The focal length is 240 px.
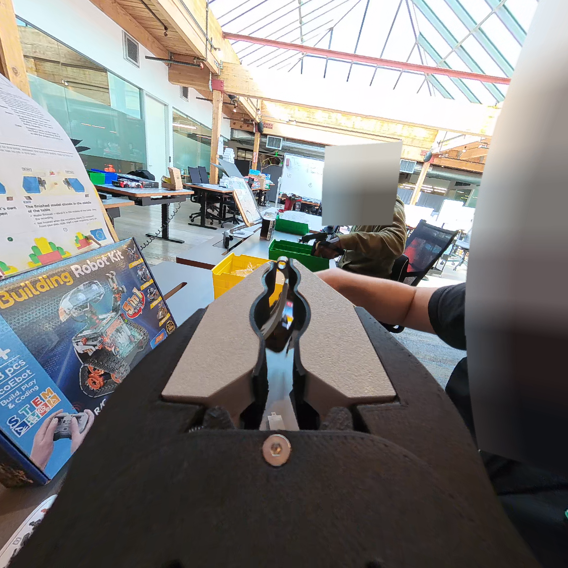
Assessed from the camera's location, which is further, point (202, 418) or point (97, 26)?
point (97, 26)

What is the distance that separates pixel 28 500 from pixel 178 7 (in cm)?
608.8

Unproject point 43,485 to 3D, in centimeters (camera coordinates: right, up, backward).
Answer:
(-27.1, -22.6, -26.8)

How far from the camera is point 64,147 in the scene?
0.436m

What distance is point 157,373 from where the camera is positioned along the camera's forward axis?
0.070 meters

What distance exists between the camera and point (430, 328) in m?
0.481

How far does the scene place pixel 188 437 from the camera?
53 mm

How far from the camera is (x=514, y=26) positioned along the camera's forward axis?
4416 mm

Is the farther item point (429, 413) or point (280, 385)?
point (280, 385)

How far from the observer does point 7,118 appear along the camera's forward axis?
363 mm

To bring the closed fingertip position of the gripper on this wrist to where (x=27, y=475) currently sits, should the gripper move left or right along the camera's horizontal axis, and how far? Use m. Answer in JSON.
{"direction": "left", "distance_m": 0.279}

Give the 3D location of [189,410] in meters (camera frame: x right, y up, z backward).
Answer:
(-0.024, -0.033, -0.061)

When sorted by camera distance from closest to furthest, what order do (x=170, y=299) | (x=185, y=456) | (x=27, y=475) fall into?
(x=185, y=456) → (x=27, y=475) → (x=170, y=299)

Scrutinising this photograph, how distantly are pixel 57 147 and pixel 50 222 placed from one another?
0.142 m

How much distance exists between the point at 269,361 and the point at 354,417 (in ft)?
1.667

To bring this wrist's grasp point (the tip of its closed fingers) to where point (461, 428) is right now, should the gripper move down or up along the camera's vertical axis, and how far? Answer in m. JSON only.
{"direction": "down", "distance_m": 0.049}

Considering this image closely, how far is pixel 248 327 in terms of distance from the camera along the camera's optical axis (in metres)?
0.087

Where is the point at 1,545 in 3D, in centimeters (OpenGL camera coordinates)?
(-28.3, -26.2, -23.9)

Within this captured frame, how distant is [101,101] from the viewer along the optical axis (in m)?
4.265

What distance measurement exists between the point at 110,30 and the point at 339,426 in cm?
670.3

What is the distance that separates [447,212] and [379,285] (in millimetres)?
4002

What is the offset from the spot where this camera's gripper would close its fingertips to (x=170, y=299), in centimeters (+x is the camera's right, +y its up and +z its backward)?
(-34.0, -6.1, -56.0)

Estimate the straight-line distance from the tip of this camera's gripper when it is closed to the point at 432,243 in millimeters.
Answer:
1467

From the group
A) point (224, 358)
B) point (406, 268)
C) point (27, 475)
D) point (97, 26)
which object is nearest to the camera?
point (224, 358)

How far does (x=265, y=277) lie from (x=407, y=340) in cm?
233.3

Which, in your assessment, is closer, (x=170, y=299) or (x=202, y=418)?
(x=202, y=418)

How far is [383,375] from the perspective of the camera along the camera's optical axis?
6.9cm
